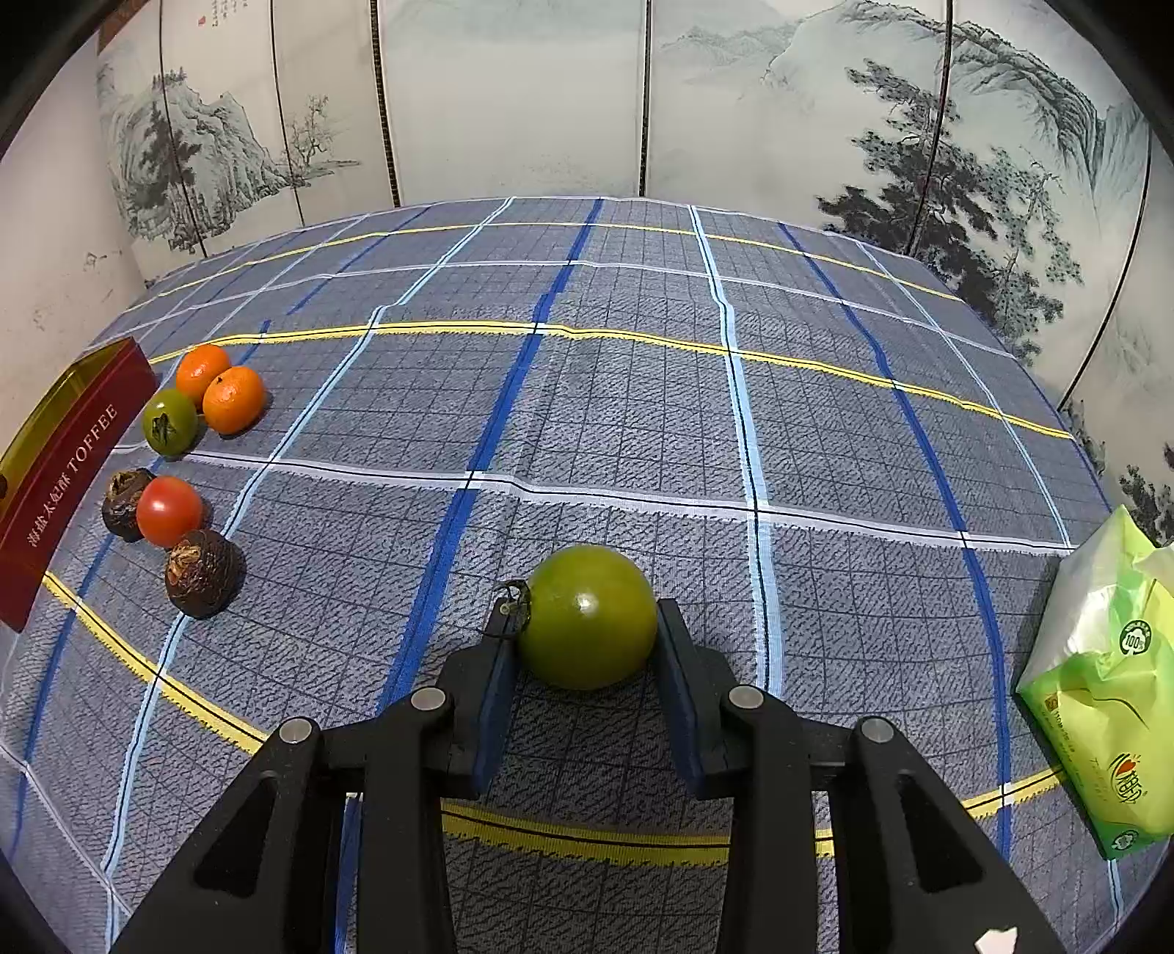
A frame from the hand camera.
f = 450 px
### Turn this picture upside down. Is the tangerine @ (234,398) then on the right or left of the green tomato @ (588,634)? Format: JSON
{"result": "right"}

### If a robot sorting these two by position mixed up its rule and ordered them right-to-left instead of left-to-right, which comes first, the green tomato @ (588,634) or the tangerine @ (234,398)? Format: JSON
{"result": "the green tomato"}

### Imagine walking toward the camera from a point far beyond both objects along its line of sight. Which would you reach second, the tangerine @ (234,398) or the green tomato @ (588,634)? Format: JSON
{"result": "the green tomato"}

